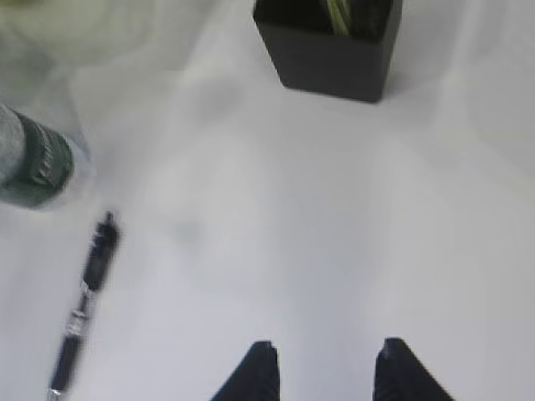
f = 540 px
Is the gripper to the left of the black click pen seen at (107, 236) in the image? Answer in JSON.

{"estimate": false}

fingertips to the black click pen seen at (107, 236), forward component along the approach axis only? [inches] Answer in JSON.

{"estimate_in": 10.2}

